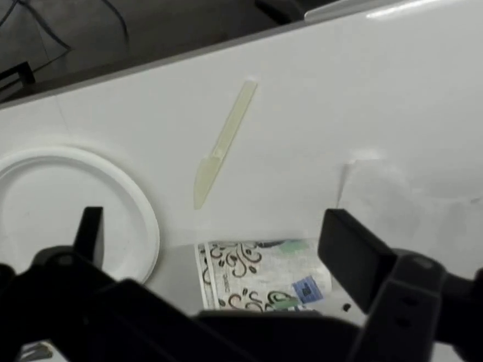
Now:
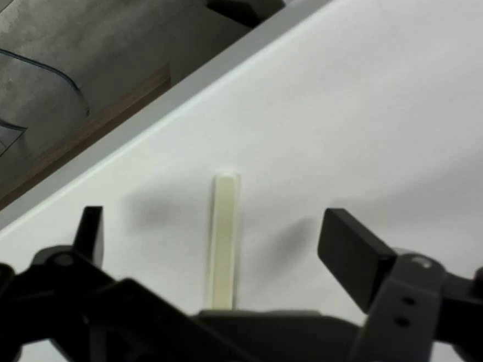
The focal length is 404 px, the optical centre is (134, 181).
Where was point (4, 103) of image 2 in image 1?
[61, 20]
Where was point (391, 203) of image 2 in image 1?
[312, 120]
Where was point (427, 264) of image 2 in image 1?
on the gripper
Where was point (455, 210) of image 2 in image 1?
[336, 133]
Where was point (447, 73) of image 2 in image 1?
[352, 69]
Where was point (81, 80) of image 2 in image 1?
[132, 26]
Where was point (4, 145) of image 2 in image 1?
[47, 57]
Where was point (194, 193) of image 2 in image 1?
[234, 85]
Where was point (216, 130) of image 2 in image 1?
[255, 59]
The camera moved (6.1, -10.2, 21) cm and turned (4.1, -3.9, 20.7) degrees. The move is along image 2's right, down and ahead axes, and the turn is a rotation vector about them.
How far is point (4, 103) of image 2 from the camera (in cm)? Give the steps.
In image 1: (61, 20)
Lens distortion: small
Without the rotation = (61, 20) rotated by (-4.1, 3.9, -20.7) degrees = (45, 84)
Shift in x = 45 - 4 = 41 px
Pixels from centre = 45 - 134 = -89 px
Depth = (focal length × move right - pixels from centre × move ahead) / shift = (404 × 6.1 - (-89) × 21) / 41 = (2464.4 - (-1869)) / 41 = 4333.4 / 41 = 105.7 cm
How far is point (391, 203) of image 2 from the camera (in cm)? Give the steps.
In image 1: (312, 120)
Lens distortion: small
Without the rotation = (312, 120) rotated by (-4.1, 3.9, -20.7) degrees = (314, 83)
Shift in y = 83 - 203 = -120 px
Pixels from centre = 83 - 181 = -98 px
Depth = (focal length × move down - pixels from centre × move ahead) / shift = (404 × (-10.2) - (-98) × 21) / (-120) = (-4120.8 - (-2058)) / (-120) = -2062.8 / (-120) = 17.2 cm
